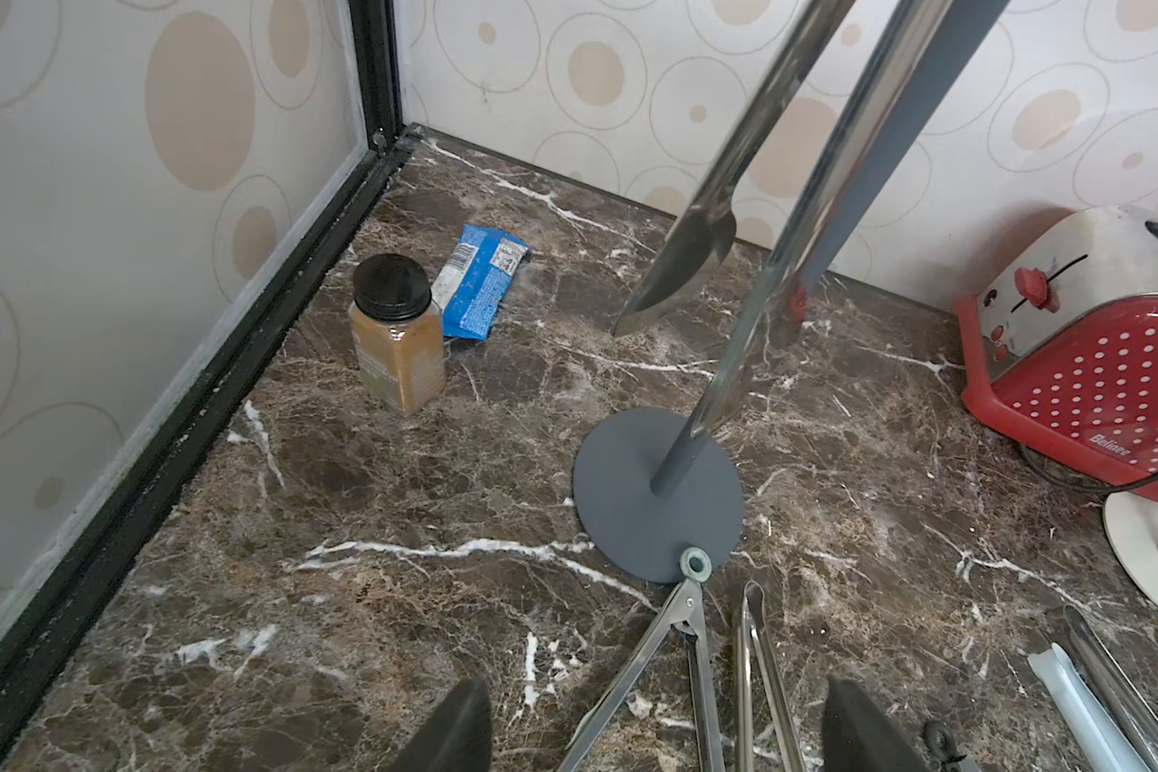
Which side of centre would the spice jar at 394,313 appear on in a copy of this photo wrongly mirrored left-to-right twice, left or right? left
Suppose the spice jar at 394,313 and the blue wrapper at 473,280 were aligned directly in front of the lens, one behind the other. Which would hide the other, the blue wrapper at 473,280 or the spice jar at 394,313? the spice jar
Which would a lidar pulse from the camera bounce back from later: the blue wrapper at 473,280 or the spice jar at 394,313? the blue wrapper
